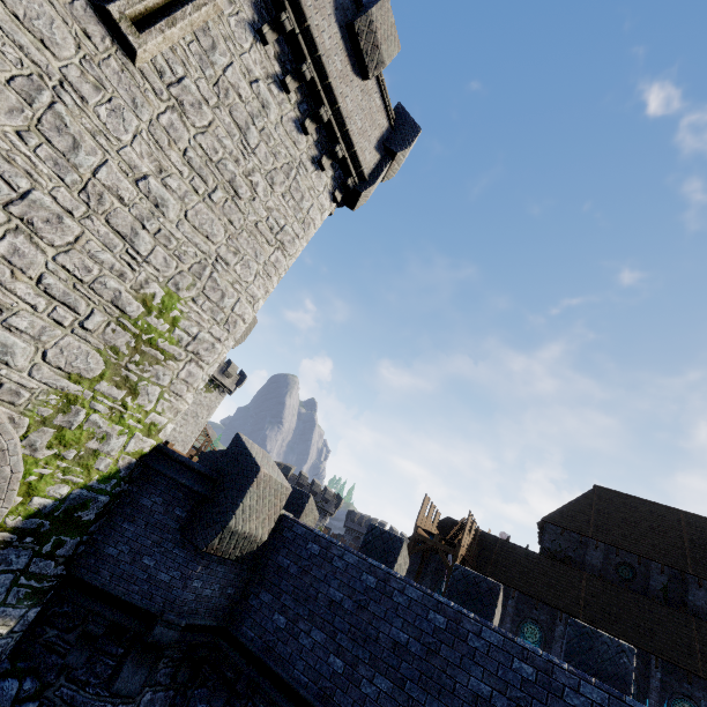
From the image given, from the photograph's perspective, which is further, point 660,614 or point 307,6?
point 660,614

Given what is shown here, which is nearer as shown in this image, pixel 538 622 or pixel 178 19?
pixel 178 19

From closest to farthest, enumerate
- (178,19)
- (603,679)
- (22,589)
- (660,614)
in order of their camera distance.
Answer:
(22,589) → (178,19) → (603,679) → (660,614)

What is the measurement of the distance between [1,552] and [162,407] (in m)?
3.13

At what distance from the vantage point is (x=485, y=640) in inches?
255

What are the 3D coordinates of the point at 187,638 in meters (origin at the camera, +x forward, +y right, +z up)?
(7.60, -3.38, -5.79)

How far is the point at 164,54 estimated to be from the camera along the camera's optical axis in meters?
6.63

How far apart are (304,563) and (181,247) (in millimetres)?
7342

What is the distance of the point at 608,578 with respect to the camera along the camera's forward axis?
27.6 meters

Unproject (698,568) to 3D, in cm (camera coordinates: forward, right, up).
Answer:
(2605, 2427, -1515)

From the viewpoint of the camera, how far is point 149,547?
7.32 m

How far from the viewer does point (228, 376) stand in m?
47.3

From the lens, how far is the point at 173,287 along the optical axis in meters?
7.45

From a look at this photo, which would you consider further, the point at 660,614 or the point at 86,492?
the point at 660,614

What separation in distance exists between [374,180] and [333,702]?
12.8m

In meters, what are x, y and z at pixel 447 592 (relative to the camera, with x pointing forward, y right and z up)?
(10.70, 2.71, -6.86)

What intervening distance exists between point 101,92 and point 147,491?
7208 mm

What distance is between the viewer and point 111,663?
7004 mm

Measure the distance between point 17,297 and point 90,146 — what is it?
2658mm

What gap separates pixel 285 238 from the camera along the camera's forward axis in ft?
31.9

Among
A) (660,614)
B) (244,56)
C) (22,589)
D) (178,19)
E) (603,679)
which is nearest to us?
(22,589)

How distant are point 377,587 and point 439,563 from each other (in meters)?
25.9

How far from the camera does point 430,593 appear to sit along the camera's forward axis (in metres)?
7.20
